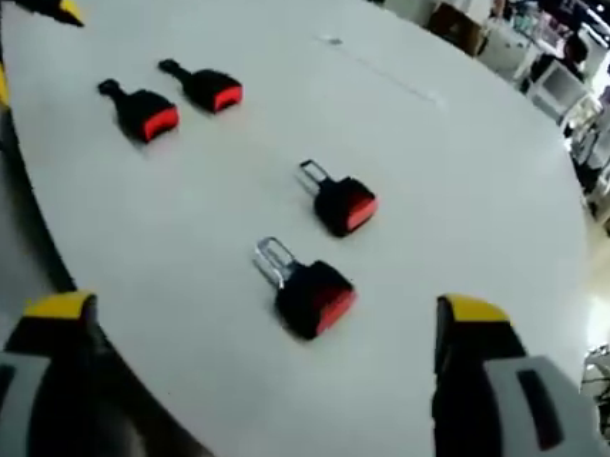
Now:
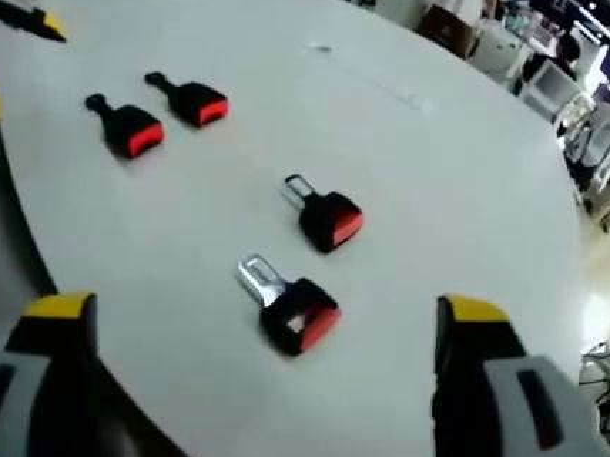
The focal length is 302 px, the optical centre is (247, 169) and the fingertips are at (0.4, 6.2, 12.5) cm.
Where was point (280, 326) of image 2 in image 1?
[296, 310]
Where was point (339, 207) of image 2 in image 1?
[354, 192]
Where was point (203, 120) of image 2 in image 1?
[218, 106]
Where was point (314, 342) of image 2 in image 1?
[330, 325]
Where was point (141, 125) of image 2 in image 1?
[156, 110]
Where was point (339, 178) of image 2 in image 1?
[350, 165]
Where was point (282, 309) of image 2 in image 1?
[298, 292]
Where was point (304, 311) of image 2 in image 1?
[320, 293]
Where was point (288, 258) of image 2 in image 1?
[303, 241]
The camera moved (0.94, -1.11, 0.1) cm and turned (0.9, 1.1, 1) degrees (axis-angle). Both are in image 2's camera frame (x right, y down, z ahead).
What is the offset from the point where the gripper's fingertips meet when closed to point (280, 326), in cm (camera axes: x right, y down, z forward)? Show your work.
In image 1: (296, 310)
Lens distortion: too large to triangulate
Estimated depth ≈ 19.4 cm
Right of the camera ≈ 2.3 cm
Down from the camera ≈ 11.3 cm
Offset = (right, down, depth) - fingertips = (2.3, 11.3, 19.4) - (0.4, 6.2, 12.5) = (1.9, 5.1, 6.9) cm
Between the fingers? no
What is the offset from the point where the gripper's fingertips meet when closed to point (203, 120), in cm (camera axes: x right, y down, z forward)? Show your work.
In image 1: (218, 106)
Lens distortion: small
Corrected for the turn = (218, 106) rotated by (-0.9, -1.1, -1) degrees = (211, 111)
Disparity in y = 111 - 120 = -9 px, too small to triangulate
Estimated depth ≈ 34.9 cm
Right of the camera ≈ -5.3 cm
Down from the camera ≈ -5.8 cm
Offset = (right, down, depth) - fingertips = (-5.3, -5.8, 34.9) - (0.4, 6.2, 12.5) = (-5.7, -12.0, 22.4) cm
Between the fingers? no
